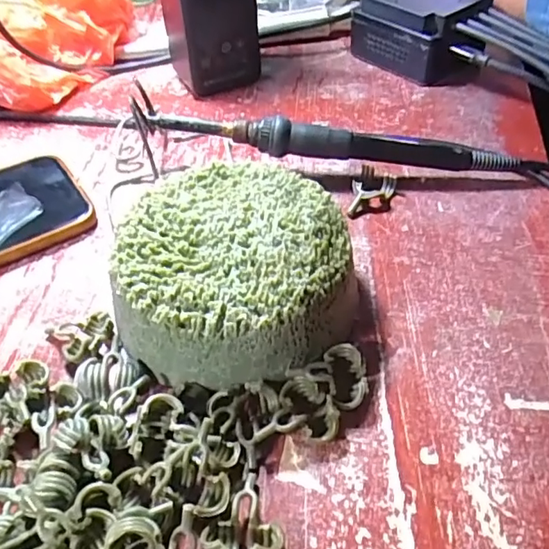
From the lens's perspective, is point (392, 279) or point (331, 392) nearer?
point (331, 392)

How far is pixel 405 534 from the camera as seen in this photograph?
185 millimetres

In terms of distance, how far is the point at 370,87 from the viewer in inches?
15.69

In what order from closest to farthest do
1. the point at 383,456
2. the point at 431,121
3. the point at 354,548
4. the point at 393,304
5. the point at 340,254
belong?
the point at 354,548 < the point at 383,456 < the point at 340,254 < the point at 393,304 < the point at 431,121

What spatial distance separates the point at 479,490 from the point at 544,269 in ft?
0.404

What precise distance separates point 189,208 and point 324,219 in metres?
0.059

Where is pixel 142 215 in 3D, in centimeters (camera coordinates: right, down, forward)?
(-5.8, -2.6, 24.0)

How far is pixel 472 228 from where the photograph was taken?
28.9 cm

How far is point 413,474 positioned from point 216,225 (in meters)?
0.124

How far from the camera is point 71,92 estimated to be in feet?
1.340

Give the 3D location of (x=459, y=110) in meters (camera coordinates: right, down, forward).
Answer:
(0.127, -0.113, 0.374)

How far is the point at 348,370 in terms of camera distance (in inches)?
8.99

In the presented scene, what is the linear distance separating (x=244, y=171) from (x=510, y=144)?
186mm

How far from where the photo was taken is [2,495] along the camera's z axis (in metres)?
0.191

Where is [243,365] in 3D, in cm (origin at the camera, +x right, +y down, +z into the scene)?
(-1.2, 3.5, 21.2)

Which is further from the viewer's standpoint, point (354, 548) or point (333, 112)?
point (333, 112)

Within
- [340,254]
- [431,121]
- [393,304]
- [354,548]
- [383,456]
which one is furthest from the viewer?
[431,121]

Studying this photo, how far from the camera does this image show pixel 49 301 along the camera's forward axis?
0.266 meters

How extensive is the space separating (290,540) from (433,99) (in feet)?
1.017

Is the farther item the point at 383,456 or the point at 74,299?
the point at 74,299

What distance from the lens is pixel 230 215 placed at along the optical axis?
0.234 m

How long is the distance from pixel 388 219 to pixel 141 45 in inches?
10.49

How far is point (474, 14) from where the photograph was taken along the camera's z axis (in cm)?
37.5
